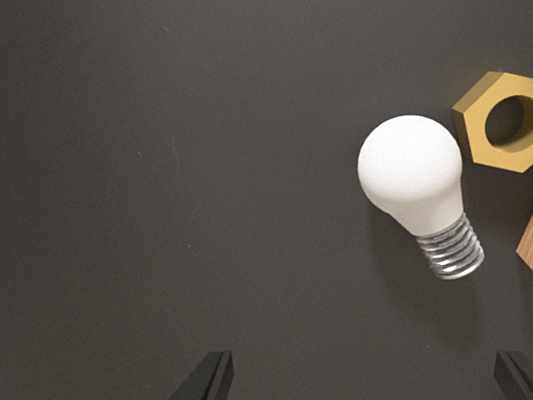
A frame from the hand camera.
Is the nut within a radius of 9 centimeters around the gripper fingertips? (Y/N)

N

In order to align with the bulb, should the arm translate left or right?

The answer is right.

Distance of the surface at (274, 177) from the gripper fingertips in centimeters?

The gap is 11.4 centimeters.

In camera terms, does the TCP go up or down to point at the bulb?

It has to go up to point at the bulb.

